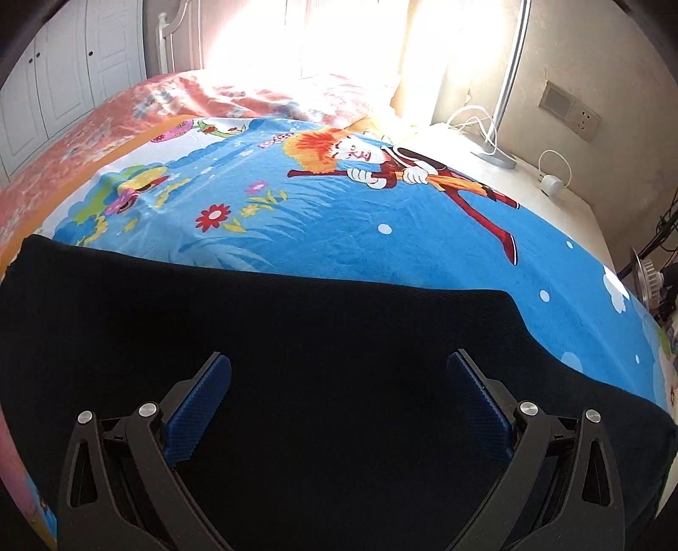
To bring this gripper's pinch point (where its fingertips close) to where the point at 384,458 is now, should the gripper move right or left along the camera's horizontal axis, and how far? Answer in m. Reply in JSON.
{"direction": "right", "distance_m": 0.019}

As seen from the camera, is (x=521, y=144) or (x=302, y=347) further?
(x=521, y=144)

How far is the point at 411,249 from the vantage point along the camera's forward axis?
0.208 m

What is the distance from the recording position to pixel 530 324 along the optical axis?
0.567 ft

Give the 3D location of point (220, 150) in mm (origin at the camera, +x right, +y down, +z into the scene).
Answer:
(-180, -197, 326)

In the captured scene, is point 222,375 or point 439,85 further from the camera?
point 439,85

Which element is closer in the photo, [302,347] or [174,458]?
[174,458]

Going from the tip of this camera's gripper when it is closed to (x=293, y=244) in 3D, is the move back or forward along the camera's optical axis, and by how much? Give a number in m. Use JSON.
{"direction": "forward", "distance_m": 0.072}

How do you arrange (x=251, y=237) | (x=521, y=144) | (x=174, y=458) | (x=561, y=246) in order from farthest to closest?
1. (x=521, y=144)
2. (x=561, y=246)
3. (x=251, y=237)
4. (x=174, y=458)

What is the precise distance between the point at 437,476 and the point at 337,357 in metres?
0.082

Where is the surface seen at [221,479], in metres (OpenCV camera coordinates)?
(-0.057, 0.094, 0.088)

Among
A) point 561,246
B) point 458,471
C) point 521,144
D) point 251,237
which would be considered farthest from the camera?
point 521,144

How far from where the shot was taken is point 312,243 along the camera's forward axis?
204mm

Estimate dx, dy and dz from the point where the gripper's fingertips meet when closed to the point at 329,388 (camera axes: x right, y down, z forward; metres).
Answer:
(-0.007, 0.015, -0.010)

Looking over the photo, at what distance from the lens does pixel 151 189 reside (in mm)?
265

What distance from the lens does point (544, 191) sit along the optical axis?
0.405m

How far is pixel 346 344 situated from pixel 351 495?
0.077 meters

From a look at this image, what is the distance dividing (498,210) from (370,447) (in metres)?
0.291

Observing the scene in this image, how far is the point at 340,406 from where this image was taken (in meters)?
0.115

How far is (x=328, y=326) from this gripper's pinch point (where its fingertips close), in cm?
1.7

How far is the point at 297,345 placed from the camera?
0.426 feet

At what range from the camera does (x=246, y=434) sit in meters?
0.103

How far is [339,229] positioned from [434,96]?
61.5 cm

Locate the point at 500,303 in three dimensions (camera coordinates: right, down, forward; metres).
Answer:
(0.095, 0.013, 0.135)

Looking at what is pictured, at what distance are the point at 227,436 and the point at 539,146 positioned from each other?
80.7 cm

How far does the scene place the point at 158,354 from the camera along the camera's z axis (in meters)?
0.120

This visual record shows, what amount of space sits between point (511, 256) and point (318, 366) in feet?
0.700
